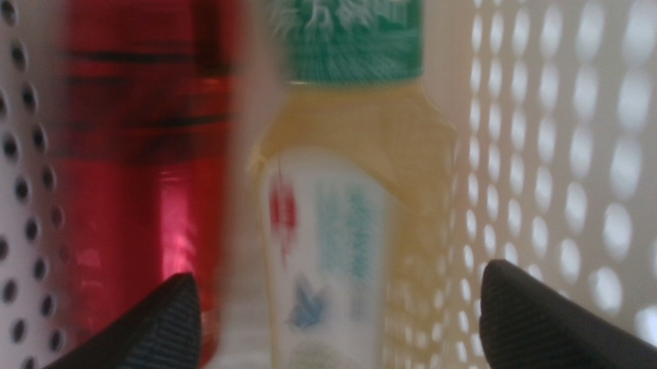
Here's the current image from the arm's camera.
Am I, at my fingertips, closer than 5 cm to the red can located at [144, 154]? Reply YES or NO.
NO.
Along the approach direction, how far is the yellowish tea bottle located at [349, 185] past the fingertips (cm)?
7.2 cm.
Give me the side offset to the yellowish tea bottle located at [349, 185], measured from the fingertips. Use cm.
Right: 0.5 cm.
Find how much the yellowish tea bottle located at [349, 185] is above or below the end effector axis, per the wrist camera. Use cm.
Up: 0.6 cm.
